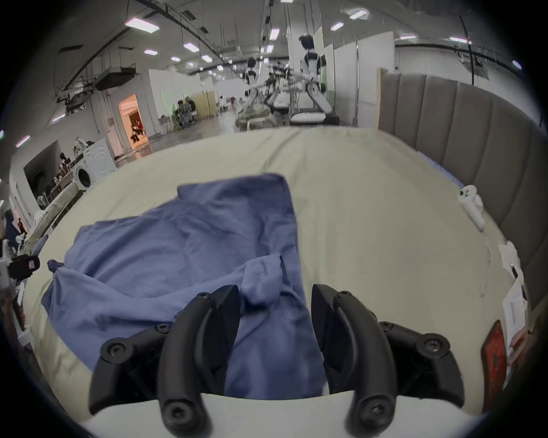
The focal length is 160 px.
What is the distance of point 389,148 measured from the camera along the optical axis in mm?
464

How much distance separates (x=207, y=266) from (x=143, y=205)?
282mm

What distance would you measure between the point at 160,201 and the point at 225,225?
0.229m

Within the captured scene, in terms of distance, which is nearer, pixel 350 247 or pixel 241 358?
pixel 241 358

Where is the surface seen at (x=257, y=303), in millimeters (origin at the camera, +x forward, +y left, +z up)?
(133, 15, -76)

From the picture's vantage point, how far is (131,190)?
391 millimetres

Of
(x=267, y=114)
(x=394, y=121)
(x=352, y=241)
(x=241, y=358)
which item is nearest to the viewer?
(x=241, y=358)

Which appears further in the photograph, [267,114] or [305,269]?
[267,114]

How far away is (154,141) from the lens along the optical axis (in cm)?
481.1

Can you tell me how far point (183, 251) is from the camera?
195 mm

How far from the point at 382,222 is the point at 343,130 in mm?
670

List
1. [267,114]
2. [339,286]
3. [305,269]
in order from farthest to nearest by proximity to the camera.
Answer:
[267,114] > [305,269] > [339,286]

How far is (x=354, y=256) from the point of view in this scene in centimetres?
17.9

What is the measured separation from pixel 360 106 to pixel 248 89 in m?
2.396

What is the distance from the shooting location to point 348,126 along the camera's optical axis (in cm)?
266.8

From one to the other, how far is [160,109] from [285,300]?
26.180 ft

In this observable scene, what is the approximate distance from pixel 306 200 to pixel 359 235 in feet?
0.340

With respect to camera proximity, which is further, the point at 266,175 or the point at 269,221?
the point at 266,175

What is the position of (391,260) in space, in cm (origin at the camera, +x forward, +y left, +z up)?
(16.5, -14.7, -5.2)

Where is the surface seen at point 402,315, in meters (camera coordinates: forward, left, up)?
(0.114, -0.135, -0.101)

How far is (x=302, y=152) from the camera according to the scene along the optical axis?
433mm

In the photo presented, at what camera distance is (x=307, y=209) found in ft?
0.814

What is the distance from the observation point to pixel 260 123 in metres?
1.151
